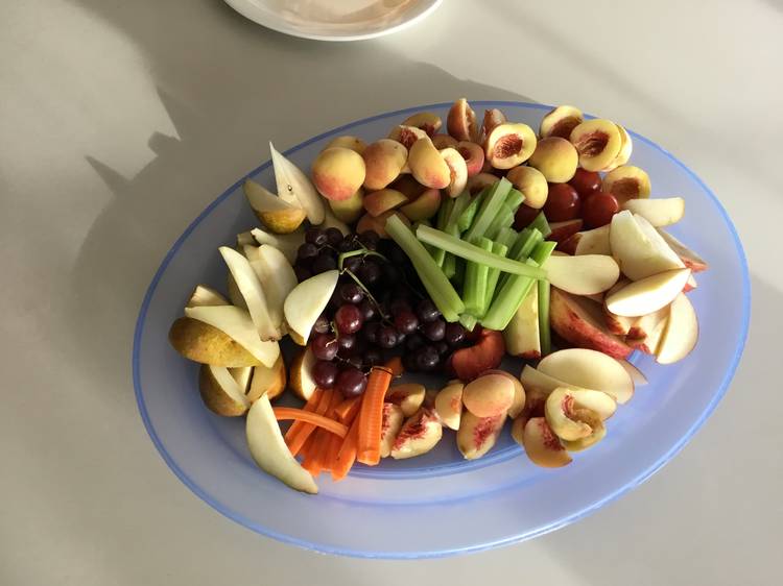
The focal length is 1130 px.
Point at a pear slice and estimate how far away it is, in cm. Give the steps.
Pixel: (275, 448)
Edge pixels: (251, 407), (310, 493)
Apparent span = √((310 − 251)² + (493 − 407)²) = 104 px
True span ≈ 7.5 cm
Distance from the camera = focal length × true span / apparent span = 1130 × 7.5 / 104 = 81.5 cm
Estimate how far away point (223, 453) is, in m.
0.825
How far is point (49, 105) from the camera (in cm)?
106.8
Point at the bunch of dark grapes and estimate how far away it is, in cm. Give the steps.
Pixel: (371, 311)
Edge pixels: (314, 227), (410, 369)
Apparent span = √((410 − 314)² + (369 − 227)²) = 171 px
True span ≈ 12.8 cm
Distance from the camera = focal length × true span / apparent span = 1130 × 12.8 / 171 = 84.6 cm
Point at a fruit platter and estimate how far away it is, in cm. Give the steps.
Pixel: (439, 324)
Edge pixels: (138, 395), (743, 262)
Apparent span = √((743 − 138)² + (395 − 262)²) = 619 px
True span ≈ 46.2 cm
Distance from the camera = focal length × true span / apparent span = 1130 × 46.2 / 619 = 84.3 cm
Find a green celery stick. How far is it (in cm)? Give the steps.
Pixel: (476, 252)
Edge pixels: (417, 232), (545, 277)
Apparent span = √((545 − 417)² + (277 − 232)²) = 136 px
True span ≈ 10.2 cm
Distance from the camera = focal length × true span / apparent span = 1130 × 10.2 / 136 = 84.8 cm
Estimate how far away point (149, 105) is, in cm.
105.8
